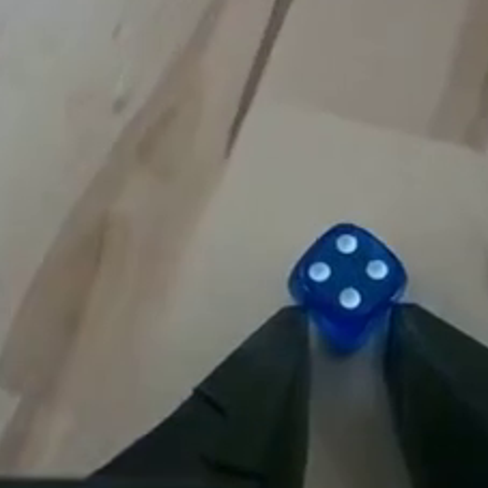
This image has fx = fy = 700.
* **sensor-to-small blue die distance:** 4.0 inches.
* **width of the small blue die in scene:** 0.6 inches.
